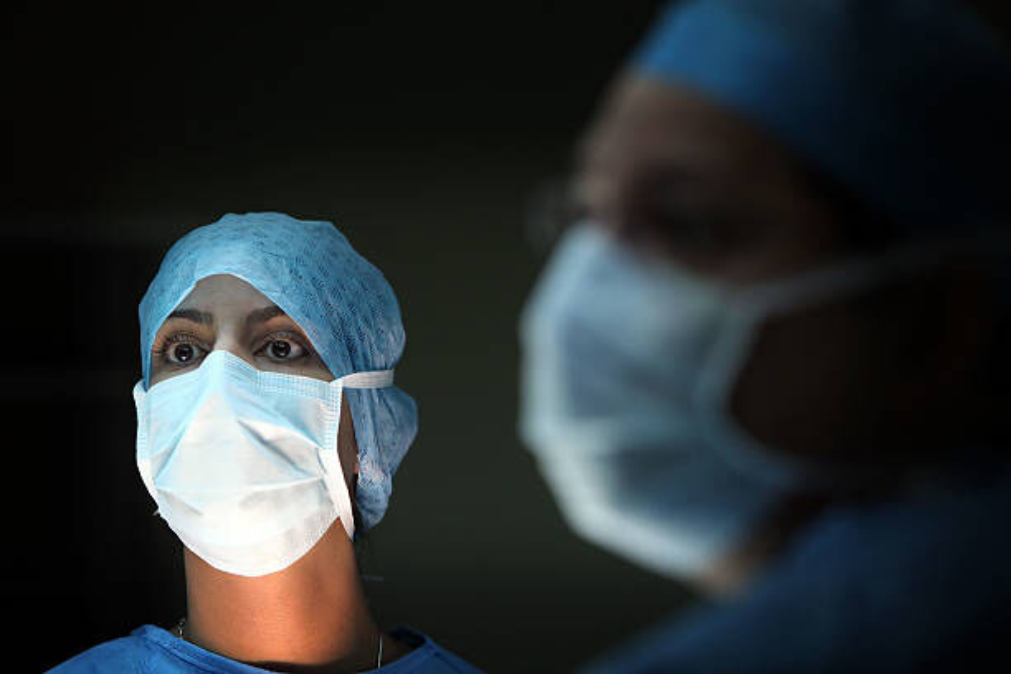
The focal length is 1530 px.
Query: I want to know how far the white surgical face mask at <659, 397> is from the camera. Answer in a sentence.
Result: That's 72.1 cm.
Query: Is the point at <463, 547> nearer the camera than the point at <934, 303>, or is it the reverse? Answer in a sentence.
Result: It's the point at <934, 303>.
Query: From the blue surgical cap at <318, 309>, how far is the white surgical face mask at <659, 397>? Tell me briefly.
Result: Roughly 29.9 cm in a straight line.
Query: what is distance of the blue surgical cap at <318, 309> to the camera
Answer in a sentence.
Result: The blue surgical cap at <318, 309> sits about 94.9 cm away.
